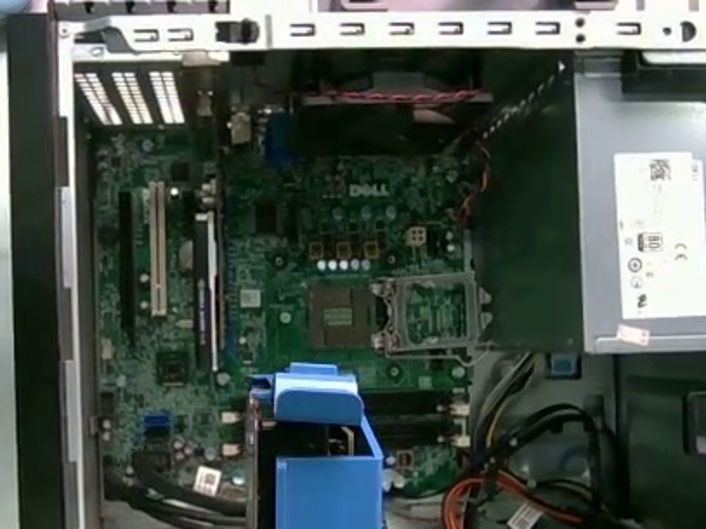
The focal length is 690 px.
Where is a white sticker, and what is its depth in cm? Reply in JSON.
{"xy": [658, 186], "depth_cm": 32.0}
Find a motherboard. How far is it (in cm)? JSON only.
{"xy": [250, 259], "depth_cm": 45.4}
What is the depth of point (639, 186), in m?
0.320
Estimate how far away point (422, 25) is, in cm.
30.2
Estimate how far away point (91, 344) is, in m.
0.427
